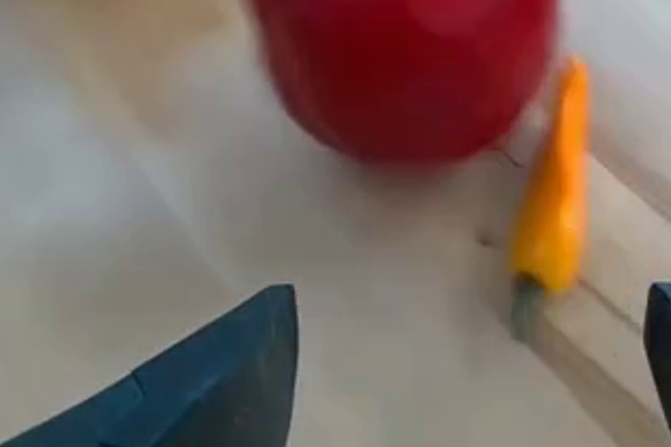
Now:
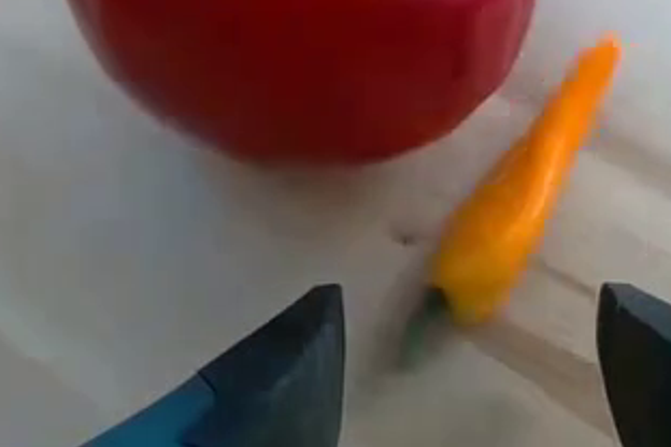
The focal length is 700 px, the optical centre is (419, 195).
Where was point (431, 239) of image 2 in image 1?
[505, 241]
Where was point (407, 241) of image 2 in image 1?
[487, 243]
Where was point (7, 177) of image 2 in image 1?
[231, 138]
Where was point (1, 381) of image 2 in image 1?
[182, 264]
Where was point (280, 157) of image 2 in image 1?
[404, 134]
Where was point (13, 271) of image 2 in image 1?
[214, 197]
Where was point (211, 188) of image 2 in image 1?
[360, 174]
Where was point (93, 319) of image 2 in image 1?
[253, 240]
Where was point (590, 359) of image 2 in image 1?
[614, 371]
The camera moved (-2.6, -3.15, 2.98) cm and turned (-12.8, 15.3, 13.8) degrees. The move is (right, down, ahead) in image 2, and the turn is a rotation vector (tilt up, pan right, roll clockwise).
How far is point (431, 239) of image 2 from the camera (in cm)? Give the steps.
Same point in image 1: (505, 241)
Lens distortion: small
Without the rotation = (505, 241) rotated by (12.8, -15.3, -13.8) degrees = (307, 85)
Shift in y = 85 − 239 = -154 px
Pixels from centre = 85 − 195 = -110 px
Depth = (focal length × move down − pixels from centre × move ahead) / shift = (700 × (-3.15) − (-110) × 2.98) / (-154) = (-2205 − (-327.8)) / (-154) = -1877.2 / (-154) = 12.2 cm
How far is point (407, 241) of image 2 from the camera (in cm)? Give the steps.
Same point in image 1: (487, 243)
Lens distortion: small
Without the rotation = (487, 243) rotated by (12.8, -15.3, -13.8) degrees = (290, 91)
Shift in y = 91 − 241 = -150 px
Pixels from centre = 91 − 195 = -104 px
Depth = (focal length × move down − pixels from centre × move ahead) / shift = (700 × (-3.15) − (-104) × 2.98) / (-150) = (-2205 − (-309.92)) / (-150) = -1895.08 / (-150) = 12.6 cm
